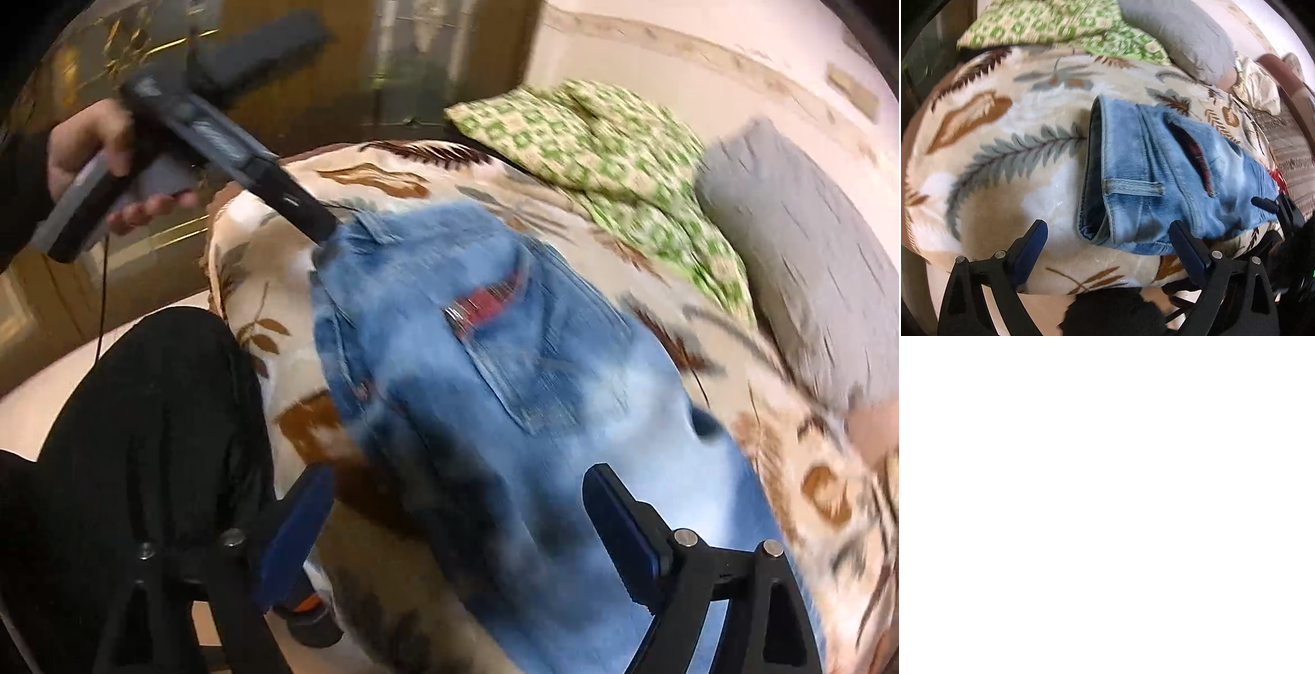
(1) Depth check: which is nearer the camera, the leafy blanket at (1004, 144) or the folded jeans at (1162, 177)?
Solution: The folded jeans.
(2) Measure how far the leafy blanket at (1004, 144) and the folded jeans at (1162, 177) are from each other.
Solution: 19.2 centimeters.
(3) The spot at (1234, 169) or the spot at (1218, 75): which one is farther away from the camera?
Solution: The spot at (1218, 75).
